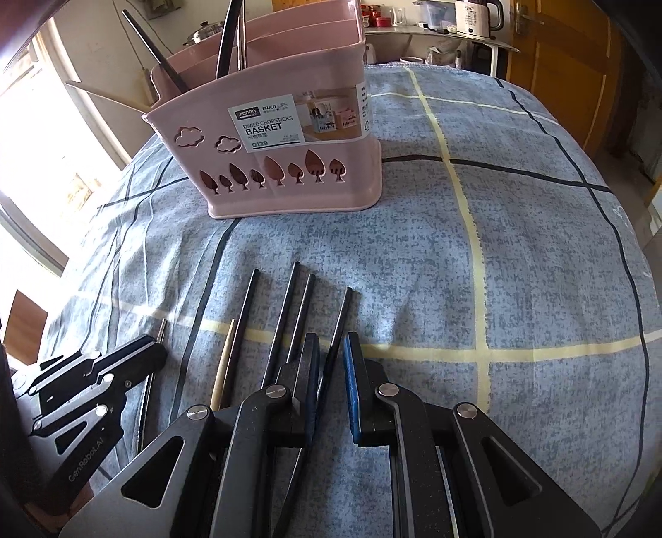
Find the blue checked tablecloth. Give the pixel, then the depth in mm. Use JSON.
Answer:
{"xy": [516, 257], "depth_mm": 126}

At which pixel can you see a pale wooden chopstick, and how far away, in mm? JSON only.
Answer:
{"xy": [223, 364], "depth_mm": 131}

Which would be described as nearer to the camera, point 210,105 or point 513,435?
point 513,435

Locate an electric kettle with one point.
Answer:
[475,16]

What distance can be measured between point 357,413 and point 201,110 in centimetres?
16.7

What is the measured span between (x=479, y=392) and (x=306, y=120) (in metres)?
0.166

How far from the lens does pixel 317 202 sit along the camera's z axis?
0.570 ft

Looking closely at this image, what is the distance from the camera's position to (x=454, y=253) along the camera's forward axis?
0.138 m

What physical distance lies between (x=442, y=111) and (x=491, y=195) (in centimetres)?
14.6

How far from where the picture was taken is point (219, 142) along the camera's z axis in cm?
13.5

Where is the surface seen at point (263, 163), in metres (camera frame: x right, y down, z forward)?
(-0.043, -0.074, 0.150)

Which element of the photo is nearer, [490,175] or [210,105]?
[210,105]

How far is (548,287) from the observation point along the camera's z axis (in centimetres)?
11.2

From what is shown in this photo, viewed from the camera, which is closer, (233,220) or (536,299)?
(536,299)

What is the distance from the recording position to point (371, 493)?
0.286 ft

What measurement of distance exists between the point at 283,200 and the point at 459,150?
0.159 metres

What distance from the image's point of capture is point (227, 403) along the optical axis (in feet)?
0.400

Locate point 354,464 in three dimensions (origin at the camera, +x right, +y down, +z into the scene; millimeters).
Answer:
(12, 88, 96)

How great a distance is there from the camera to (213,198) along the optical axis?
0.184 meters

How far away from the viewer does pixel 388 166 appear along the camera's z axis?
0.611ft
